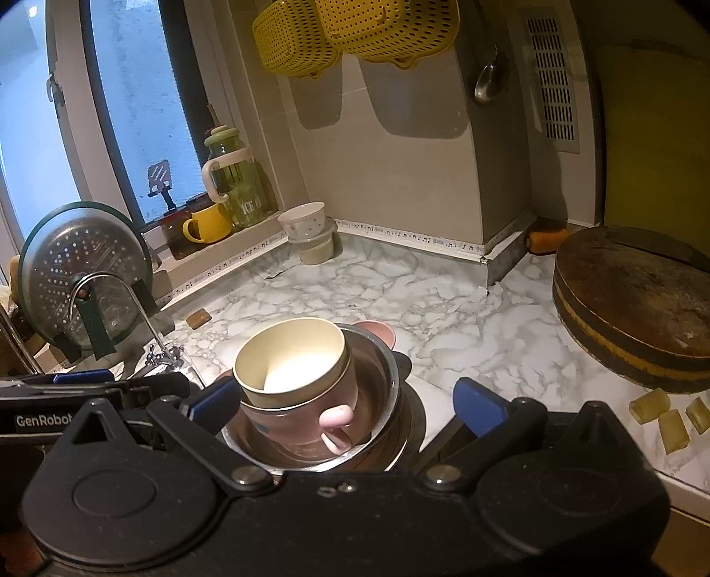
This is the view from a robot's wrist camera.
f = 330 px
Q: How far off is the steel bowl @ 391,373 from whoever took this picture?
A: 314 millimetres
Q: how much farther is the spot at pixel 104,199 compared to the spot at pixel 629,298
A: 266 millimetres
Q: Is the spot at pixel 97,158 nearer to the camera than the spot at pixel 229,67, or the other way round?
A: The spot at pixel 97,158
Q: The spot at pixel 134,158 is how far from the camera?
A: 608 millimetres
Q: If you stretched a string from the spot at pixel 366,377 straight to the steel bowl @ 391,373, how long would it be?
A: 41 millimetres
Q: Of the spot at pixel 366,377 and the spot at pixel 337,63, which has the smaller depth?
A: The spot at pixel 366,377
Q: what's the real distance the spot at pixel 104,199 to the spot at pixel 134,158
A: 119 millimetres
